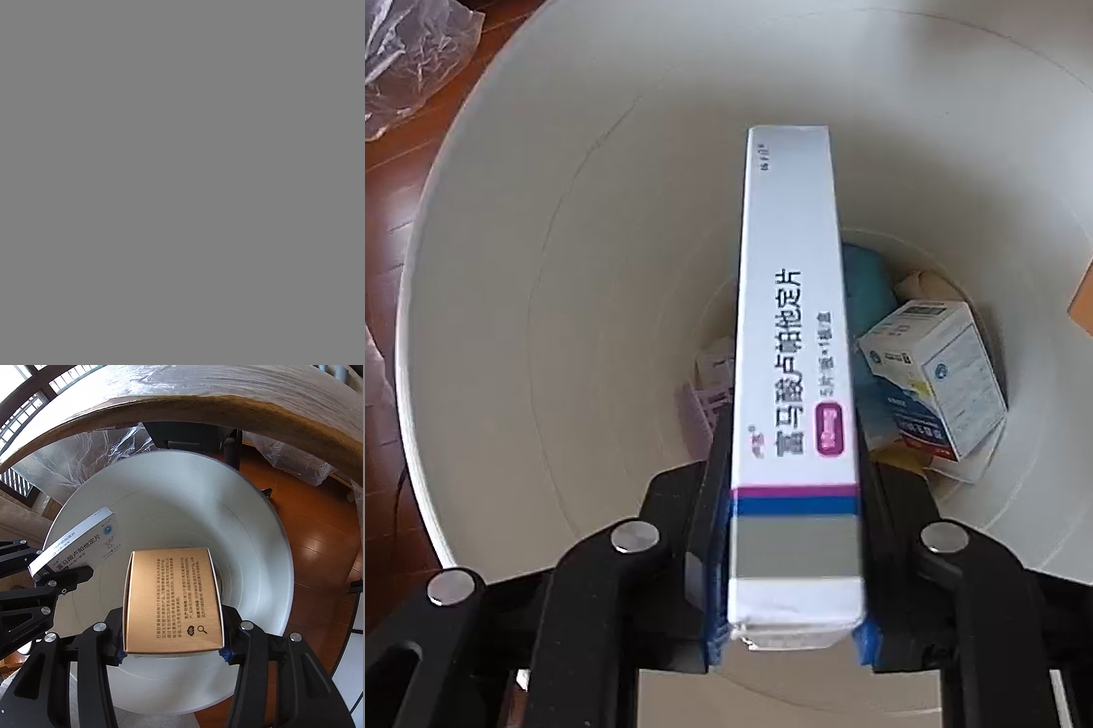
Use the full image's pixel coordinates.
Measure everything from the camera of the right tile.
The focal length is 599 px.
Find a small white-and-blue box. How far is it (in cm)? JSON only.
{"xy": [939, 377], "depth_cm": 28.7}
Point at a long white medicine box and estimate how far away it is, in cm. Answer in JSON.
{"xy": [791, 350], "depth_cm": 8.4}
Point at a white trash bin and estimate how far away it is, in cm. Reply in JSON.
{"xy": [556, 252], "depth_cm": 18.1}
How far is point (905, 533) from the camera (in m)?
0.08
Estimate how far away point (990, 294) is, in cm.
32.2
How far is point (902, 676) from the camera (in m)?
0.16
